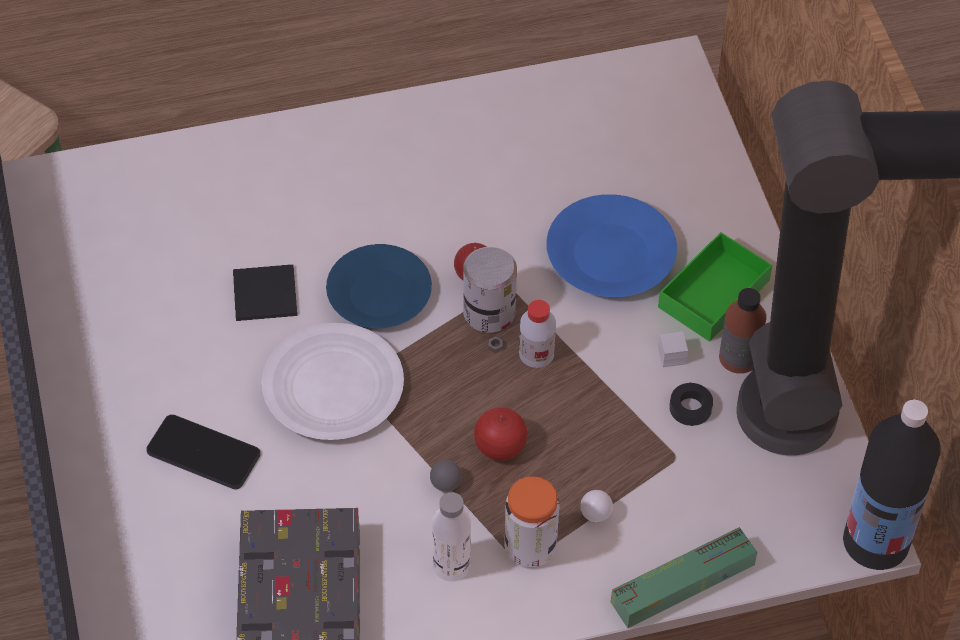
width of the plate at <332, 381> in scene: 0.6 ft.
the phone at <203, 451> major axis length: 0.5 ft.
